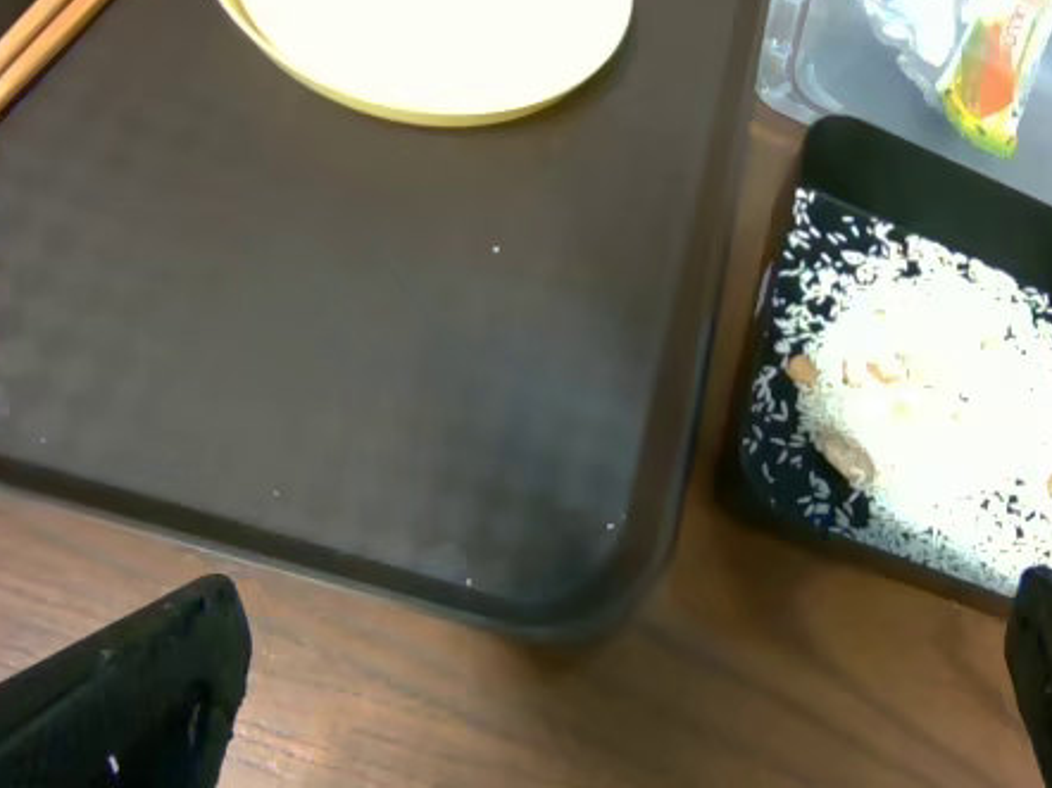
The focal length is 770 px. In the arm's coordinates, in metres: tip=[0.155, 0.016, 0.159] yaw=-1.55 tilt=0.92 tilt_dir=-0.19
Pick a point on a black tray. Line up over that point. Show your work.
Black tray: pixel (303, 327)
Spot straight below the gripper: (471, 698)
Offset right in the picture ≈ -0.071 m
Offset up in the picture ≈ 0.120 m
Picture right, in the arm's axes = (cos(yaw), sin(yaw)) = (cos(-1.55), sin(-1.55)) = (0.021, -1.000)
Picture up, in the arm's axes = (-sin(yaw), cos(yaw)) = (1.000, 0.021)
Move = offset right × picture right + offset up × picture up = -0.071 × (0.021, -1.000) + 0.120 × (1.000, 0.021) = (0.119, 0.074) m
New position = tip + move = (0.155, 0.016) + (0.119, 0.074) = (0.274, 0.090) m
Length of the move = √(0.119² + 0.074²) = 0.140 m
Lined up before moving (within 0.02 m)? 0.140 ≥ 0.02, so no
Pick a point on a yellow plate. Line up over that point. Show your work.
Yellow plate: pixel (441, 27)
Spot straight below the gripper: (471, 698)
Offset right in the picture ≈ -0.038 m
Offset up in the picture ≈ 0.273 m
Picture right, in the arm's axes = (cos(yaw), sin(yaw)) = (cos(-1.55), sin(-1.55)) = (0.021, -1.000)
Picture up, in the arm's axes = (-sin(yaw), cos(yaw)) = (1.000, 0.021)
Move = offset right × picture right + offset up × picture up = -0.038 × (0.021, -1.000) + 0.273 × (1.000, 0.021) = (0.272, 0.044) m
New position = tip + move = (0.155, 0.016) + (0.272, 0.044) = (0.427, 0.060) m
Length of the move = √(0.272² + 0.044²) = 0.276 m
Lined up before moving (within 0.02 m)? 0.276 ≥ 0.02, so no
